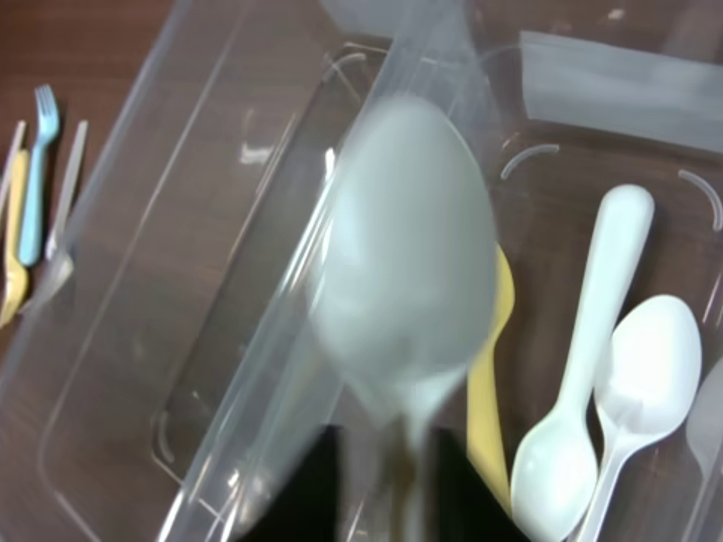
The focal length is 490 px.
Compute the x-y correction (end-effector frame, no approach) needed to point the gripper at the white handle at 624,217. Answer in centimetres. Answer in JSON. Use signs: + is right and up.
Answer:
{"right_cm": 10.4, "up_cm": 0.3}
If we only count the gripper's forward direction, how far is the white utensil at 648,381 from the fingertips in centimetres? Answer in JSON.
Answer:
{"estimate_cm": 8.6}
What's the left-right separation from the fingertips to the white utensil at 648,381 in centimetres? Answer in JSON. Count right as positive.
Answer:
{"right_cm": 10.3}
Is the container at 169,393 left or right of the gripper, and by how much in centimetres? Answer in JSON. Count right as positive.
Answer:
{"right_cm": -14.1}
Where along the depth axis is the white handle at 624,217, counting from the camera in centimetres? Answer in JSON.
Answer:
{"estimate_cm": 21.4}
